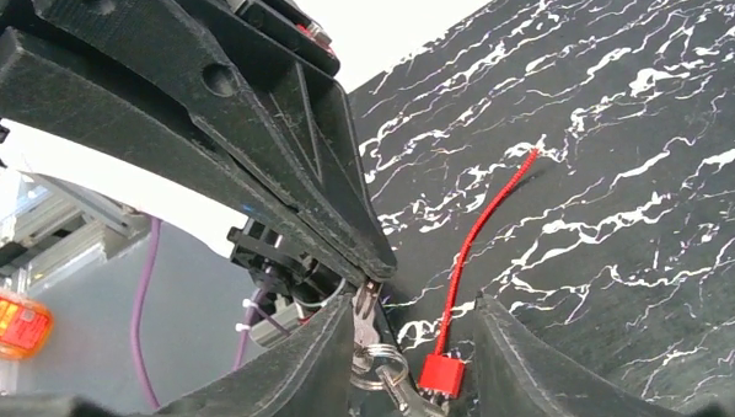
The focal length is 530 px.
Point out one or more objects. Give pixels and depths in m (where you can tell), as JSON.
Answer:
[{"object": "key ring", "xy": [385, 362]}, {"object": "red padlock", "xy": [441, 373], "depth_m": 0.449}, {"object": "red cable", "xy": [479, 222]}]

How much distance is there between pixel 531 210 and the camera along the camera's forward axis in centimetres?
51.7

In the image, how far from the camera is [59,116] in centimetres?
15.0

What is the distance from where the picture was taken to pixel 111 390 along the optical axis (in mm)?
653

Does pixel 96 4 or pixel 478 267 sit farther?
pixel 478 267

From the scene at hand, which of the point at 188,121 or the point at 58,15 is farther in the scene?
the point at 188,121

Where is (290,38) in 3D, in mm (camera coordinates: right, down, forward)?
(-26, -58, 189)

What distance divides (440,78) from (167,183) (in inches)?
14.79

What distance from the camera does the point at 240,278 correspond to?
25.67 inches

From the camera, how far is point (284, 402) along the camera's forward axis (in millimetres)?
76

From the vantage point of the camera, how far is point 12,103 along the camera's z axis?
14.5 cm

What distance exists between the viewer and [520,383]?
3.20 inches

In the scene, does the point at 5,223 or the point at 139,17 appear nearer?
the point at 139,17

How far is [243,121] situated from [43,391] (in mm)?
716

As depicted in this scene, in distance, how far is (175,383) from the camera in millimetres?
612

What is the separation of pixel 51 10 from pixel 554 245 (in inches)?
17.29

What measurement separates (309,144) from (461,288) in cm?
35.7

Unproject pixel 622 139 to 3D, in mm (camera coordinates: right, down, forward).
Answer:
(254, -69, 512)
